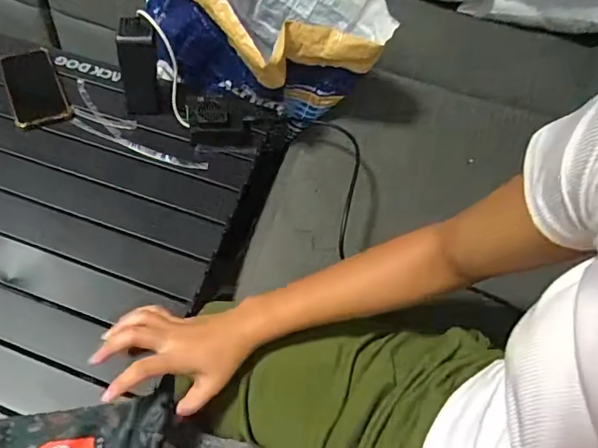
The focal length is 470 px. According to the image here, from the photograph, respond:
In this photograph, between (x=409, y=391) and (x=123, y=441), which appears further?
(x=409, y=391)

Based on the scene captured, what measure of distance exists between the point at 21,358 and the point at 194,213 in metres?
0.264

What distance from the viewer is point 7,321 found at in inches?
18.28

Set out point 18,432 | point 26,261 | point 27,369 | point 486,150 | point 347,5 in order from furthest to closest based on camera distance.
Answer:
point 486,150 > point 347,5 > point 26,261 > point 27,369 > point 18,432

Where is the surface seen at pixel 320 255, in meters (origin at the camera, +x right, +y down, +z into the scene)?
(0.022, 0.042, 0.643)

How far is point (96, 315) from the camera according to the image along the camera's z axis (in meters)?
0.497

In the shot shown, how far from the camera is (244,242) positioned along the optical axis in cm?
66.6

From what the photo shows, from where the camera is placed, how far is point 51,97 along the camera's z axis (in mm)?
665

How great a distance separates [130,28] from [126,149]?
0.531 ft

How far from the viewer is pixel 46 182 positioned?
0.574 metres

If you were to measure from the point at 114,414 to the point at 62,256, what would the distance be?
0.202 metres

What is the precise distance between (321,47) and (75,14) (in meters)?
0.752

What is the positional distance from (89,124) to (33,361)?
352mm

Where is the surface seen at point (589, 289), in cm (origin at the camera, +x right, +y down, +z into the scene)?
(14.1, 3.3, 27.0)

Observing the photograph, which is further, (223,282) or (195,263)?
(223,282)

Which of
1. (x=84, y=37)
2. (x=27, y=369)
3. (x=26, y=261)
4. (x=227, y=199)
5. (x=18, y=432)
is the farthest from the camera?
(x=84, y=37)

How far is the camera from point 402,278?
46.7cm

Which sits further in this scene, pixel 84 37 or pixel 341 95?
pixel 84 37

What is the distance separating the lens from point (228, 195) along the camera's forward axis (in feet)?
2.056

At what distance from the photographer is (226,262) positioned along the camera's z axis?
0.654m

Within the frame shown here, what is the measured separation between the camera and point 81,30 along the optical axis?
3.601 feet

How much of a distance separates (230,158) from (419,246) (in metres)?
0.304

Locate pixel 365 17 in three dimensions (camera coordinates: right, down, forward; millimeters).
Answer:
(85, -292, 694)
